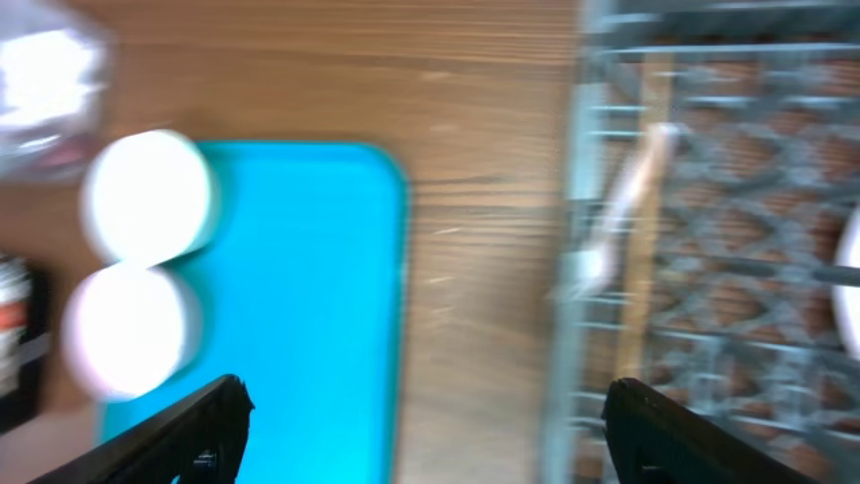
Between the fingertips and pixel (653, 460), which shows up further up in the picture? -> the fingertips
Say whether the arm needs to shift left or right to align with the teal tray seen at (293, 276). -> left
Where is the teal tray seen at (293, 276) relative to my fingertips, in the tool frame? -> left 123 mm, down 124 mm, forward 276 mm
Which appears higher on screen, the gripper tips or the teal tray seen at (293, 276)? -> the teal tray seen at (293, 276)
